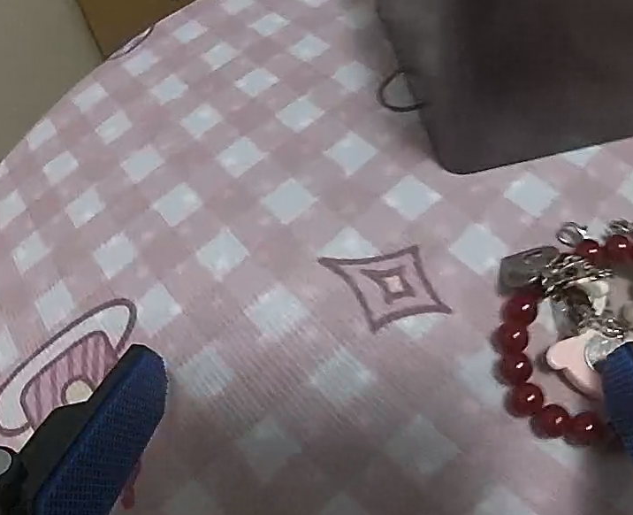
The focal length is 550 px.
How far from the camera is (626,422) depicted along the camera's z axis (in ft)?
0.308

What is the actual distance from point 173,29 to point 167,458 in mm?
168

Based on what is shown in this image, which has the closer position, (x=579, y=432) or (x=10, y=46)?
(x=579, y=432)

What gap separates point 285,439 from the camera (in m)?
0.122

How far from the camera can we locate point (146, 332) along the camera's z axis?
14.1 cm

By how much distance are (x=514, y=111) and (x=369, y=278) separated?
0.058m

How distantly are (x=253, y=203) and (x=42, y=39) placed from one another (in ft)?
2.661

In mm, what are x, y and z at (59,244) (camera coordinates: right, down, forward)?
(-82, -2, 161)

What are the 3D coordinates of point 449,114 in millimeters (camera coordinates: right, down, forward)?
(34, -37, 135)

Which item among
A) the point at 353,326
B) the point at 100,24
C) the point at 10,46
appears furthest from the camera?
the point at 100,24

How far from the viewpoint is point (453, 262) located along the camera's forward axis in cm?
13.8

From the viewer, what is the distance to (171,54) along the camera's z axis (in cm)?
20.1

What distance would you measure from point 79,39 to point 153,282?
899mm

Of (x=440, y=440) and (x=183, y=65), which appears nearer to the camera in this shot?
(x=440, y=440)

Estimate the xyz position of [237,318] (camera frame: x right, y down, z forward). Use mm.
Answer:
(-20, 16, 139)

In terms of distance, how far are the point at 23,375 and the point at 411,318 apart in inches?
4.33

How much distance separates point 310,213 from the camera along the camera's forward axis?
0.499ft

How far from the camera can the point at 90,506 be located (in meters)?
0.082

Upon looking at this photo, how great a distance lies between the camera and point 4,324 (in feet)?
0.487

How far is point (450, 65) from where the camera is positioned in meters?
0.122

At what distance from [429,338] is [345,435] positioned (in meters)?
0.031

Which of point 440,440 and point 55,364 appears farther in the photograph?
point 55,364

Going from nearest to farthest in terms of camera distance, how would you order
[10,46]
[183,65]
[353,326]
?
[353,326] < [183,65] < [10,46]
